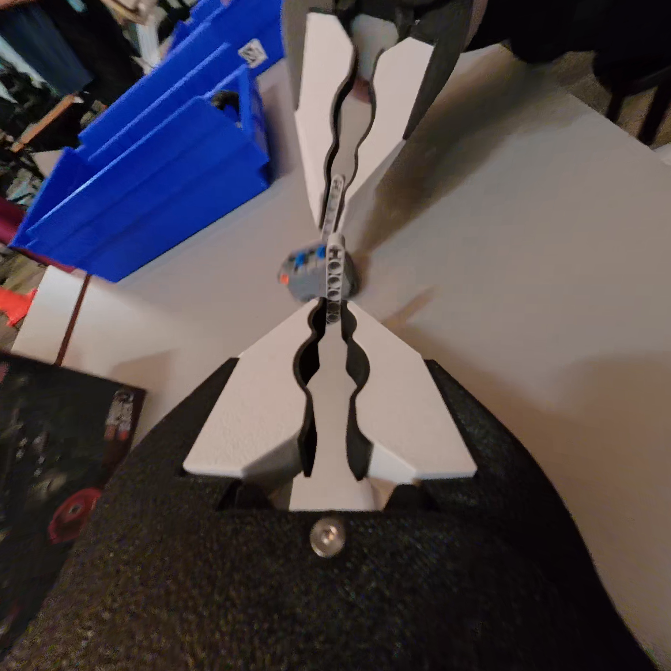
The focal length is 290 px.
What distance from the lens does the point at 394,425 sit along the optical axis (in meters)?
0.075

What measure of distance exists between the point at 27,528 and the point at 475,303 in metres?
0.314

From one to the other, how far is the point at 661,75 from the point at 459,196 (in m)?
0.194

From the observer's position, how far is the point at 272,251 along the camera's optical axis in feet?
0.926

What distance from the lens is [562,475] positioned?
0.424 ft

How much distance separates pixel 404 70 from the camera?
15.2cm

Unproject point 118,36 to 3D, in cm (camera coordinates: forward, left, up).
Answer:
(140.5, 105.1, 145.4)

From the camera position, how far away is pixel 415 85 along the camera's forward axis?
15.4 cm

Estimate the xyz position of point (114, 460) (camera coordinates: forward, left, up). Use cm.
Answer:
(23.9, 18.1, -10.2)

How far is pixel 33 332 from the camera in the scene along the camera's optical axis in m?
0.458

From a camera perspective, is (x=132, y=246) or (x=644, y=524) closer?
(x=644, y=524)

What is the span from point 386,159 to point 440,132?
0.119m

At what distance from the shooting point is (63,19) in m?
1.233

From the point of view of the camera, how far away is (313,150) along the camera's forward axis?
170 mm

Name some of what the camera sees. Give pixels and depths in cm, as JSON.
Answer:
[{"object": "light grey holed beam", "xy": [335, 276], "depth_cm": 12.8}, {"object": "thin light grey beam", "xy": [333, 207], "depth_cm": 18.5}, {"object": "white table", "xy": [512, 287], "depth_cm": 17.1}, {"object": "dark set box", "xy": [37, 477], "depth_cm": 19.5}, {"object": "dark grey assembly", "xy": [306, 272], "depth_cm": 19.6}]

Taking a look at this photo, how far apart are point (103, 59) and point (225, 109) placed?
1.713 m

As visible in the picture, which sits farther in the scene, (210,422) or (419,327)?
(419,327)

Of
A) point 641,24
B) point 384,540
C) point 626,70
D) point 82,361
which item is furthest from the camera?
point 82,361
